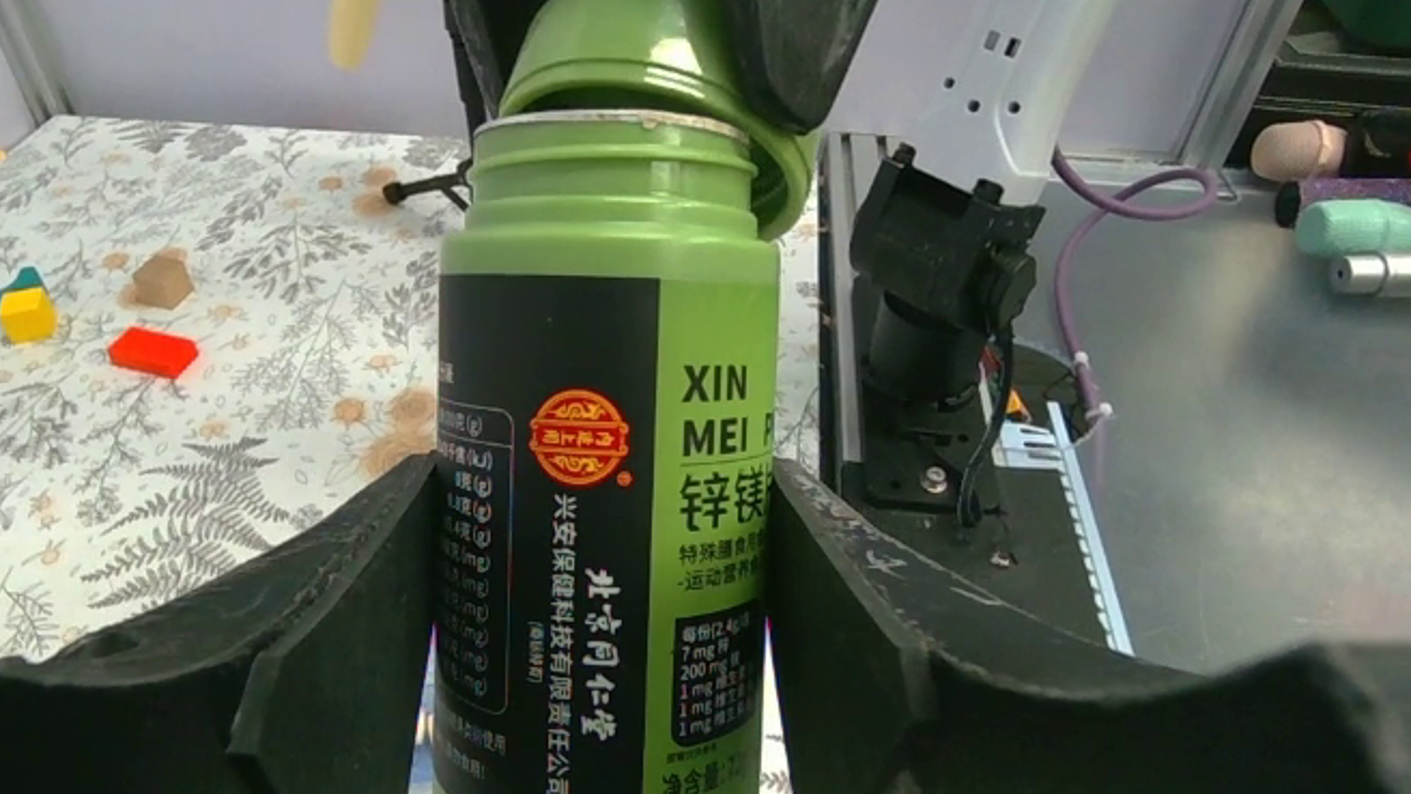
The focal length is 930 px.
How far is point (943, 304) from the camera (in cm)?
46.2
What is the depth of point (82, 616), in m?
0.46
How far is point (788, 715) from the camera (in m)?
0.12
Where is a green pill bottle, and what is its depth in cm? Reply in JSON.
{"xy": [611, 265], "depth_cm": 11.2}
